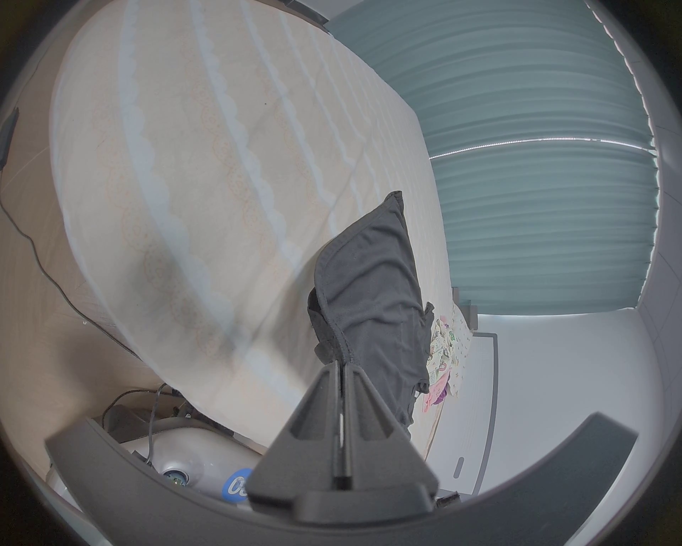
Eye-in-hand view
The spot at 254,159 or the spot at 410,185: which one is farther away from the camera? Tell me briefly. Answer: The spot at 410,185 is farther.
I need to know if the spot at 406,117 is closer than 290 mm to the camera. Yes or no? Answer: No.
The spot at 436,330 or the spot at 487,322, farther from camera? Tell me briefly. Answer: That's the spot at 487,322.
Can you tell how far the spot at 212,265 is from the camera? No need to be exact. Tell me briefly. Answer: Around 110 mm.
